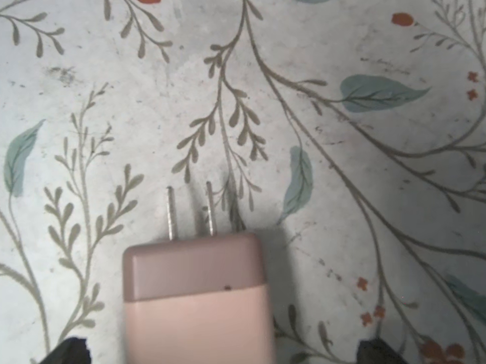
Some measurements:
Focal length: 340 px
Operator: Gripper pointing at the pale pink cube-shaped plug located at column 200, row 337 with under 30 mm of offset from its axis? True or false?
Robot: True
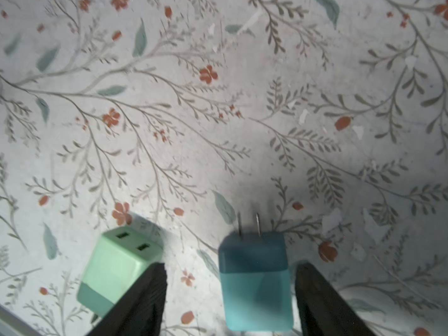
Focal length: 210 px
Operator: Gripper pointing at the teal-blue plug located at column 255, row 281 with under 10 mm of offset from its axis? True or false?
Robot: False
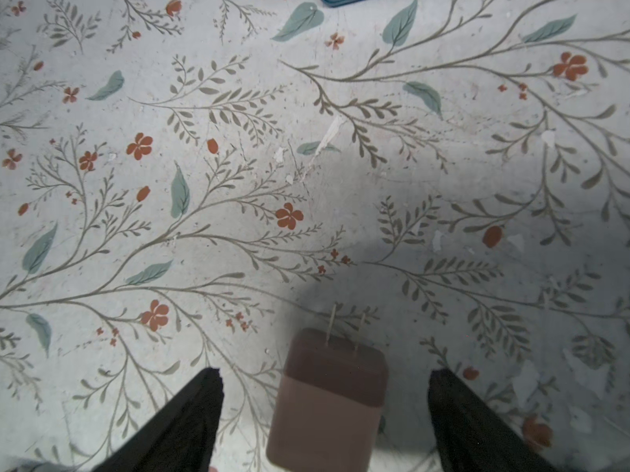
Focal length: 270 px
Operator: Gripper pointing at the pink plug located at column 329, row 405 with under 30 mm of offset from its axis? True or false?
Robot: True
